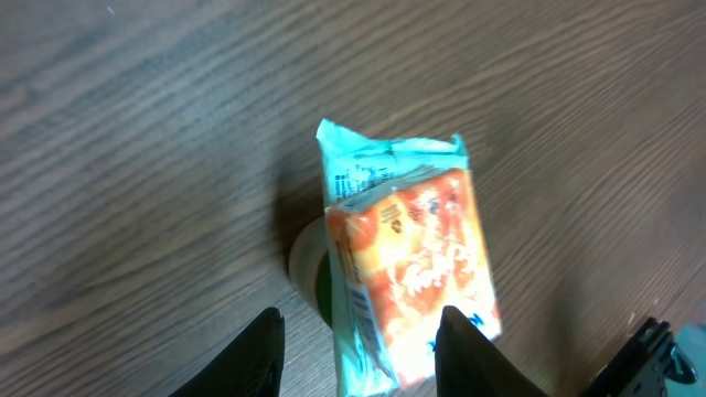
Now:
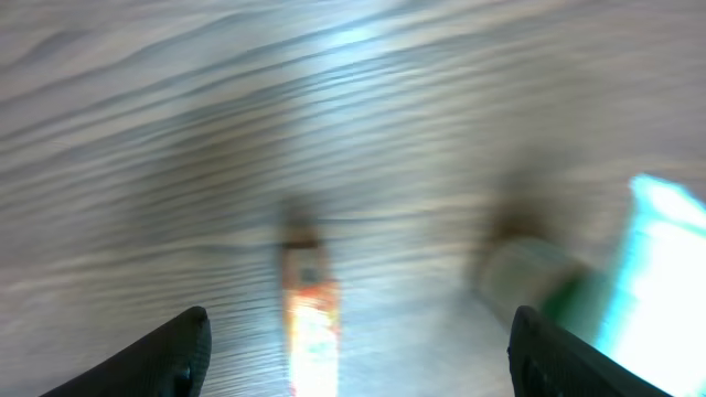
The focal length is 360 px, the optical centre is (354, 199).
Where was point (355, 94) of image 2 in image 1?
[69, 146]
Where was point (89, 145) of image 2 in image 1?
out of view
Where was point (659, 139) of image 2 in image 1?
[415, 86]
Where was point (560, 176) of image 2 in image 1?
hidden
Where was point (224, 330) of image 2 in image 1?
out of view
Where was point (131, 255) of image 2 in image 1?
out of view
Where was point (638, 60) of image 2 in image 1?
[358, 24]
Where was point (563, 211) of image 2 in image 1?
hidden
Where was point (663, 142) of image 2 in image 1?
[421, 87]
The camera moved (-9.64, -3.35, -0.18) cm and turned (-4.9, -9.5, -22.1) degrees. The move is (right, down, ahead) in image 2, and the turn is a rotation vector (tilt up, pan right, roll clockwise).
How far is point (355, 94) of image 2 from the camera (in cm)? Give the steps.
Match in image 1: (69, 146)
Lens distortion: small
Without the rotation = (69, 146) rotated by (4.9, 9.5, 22.1) degrees = (190, 36)
Shift in x = 190 − 355 = -165 px
Pixels from centre = 190 − 354 = -164 px
Depth = (focal length × move right − pixels from centre × move ahead) ÷ shift = (360 × (-9.64) − (-164) × (-0.18)) ÷ (-165) = (-3470.4 − 29.52) ÷ (-165) = -3499.92 ÷ (-165) = 21.2 cm
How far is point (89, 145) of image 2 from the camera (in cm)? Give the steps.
Match in image 1: out of view, so can't triangulate
Depth by eye ≈ 18.9 cm
